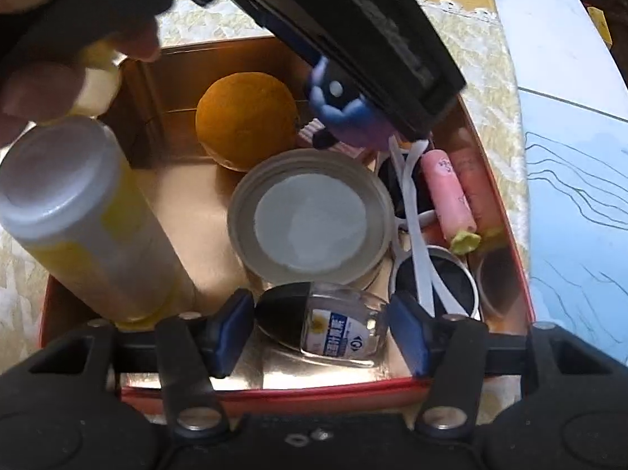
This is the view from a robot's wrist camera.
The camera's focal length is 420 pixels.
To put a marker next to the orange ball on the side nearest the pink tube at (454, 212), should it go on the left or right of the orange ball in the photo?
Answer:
right
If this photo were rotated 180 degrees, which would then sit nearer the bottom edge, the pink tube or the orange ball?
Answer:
the orange ball
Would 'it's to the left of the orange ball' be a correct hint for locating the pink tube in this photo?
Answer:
no
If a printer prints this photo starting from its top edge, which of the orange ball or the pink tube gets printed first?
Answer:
the orange ball
